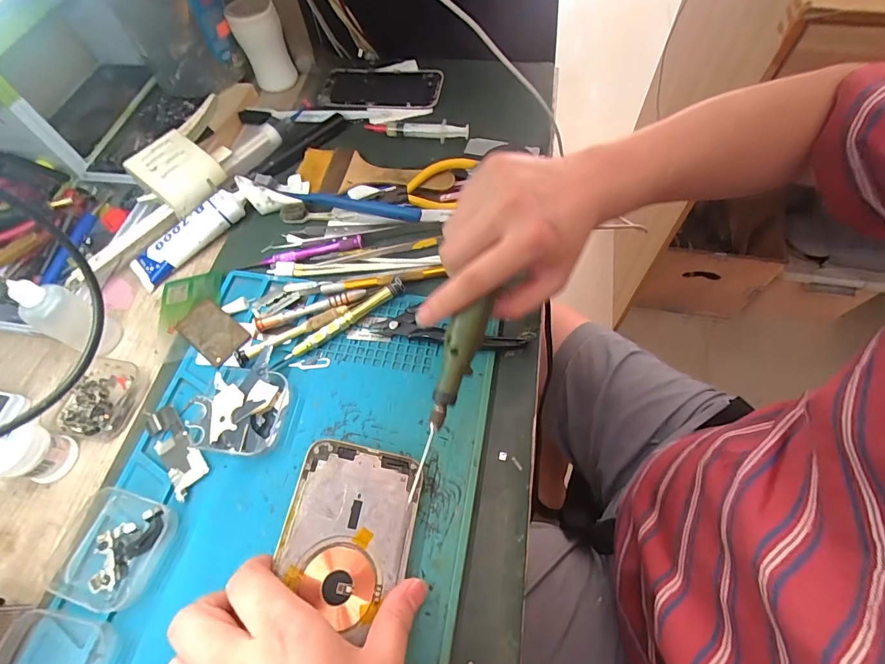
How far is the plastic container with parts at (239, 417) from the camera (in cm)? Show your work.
Opposite edges: (190, 406), (289, 406)
Real span parallel to the image plane ≈ 7.3 cm
Apparent span = 289 - 190 = 99 px
Focal length ≈ 420 px
Distance = focal length × real span / apparent span = 420 × 7.3 / 99 = 31.0 cm
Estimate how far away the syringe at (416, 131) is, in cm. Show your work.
Opposite edges: (364, 128), (468, 124)
Real span parallel to the image plane ≈ 11.4 cm
Apparent span = √((468 - 364)² + (128 - 124)²) = 104 px
Distance = focal length × real span / apparent span = 420 × 11.4 / 104 = 46.0 cm
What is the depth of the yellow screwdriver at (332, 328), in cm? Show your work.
Opposite edges: (275, 367), (402, 283)
Real span parallel to the image plane ≈ 12.3 cm
Apparent span = √((402 - 275)² + (367 - 283)²) = 152 px
Distance = focal length × real span / apparent span = 420 × 12.3 / 152 = 34.0 cm
